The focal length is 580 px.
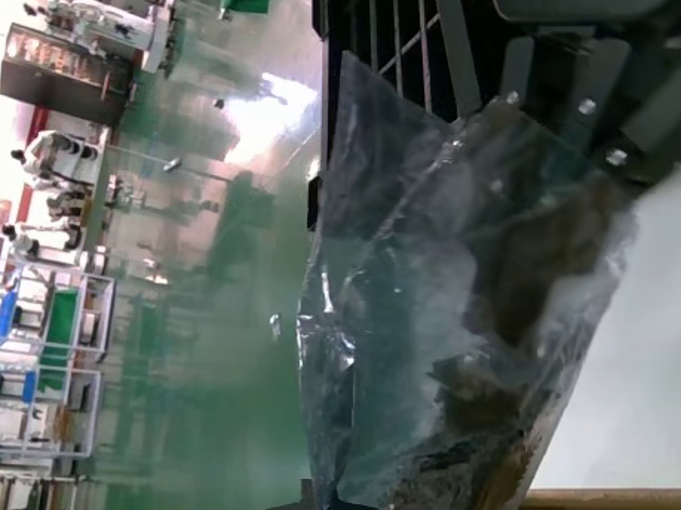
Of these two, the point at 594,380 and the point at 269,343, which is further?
the point at 269,343

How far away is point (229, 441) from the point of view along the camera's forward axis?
304.0cm

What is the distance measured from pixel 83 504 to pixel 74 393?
1.163 metres

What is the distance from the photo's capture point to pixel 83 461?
19.386 ft

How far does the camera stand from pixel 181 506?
3.446 metres

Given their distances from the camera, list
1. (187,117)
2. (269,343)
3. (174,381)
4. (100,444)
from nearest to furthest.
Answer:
(269,343), (174,381), (187,117), (100,444)

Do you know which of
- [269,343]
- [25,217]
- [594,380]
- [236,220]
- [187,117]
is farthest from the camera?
[25,217]

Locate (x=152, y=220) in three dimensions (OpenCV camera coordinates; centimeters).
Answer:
(-189.4, -35.1, 575.3)

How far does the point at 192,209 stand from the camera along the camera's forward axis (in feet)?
14.949

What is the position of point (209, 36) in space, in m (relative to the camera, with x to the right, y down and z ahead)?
(-1.135, -1.894, 5.062)

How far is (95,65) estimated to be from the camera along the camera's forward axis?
22.600ft

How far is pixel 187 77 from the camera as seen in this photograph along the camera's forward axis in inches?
215.84

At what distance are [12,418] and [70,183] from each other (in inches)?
118.67

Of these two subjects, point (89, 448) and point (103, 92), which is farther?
point (103, 92)

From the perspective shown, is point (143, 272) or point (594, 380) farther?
point (143, 272)

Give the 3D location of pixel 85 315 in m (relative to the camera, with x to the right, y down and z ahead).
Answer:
(-2.878, 0.674, 6.336)

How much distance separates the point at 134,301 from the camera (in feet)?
18.888

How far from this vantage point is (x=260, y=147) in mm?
3509

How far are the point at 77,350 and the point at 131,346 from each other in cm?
98.1

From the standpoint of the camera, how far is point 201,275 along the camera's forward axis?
403.4cm

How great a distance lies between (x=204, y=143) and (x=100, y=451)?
3426mm

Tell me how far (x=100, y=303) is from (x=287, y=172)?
427.8 cm

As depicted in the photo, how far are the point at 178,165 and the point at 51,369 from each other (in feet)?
8.716
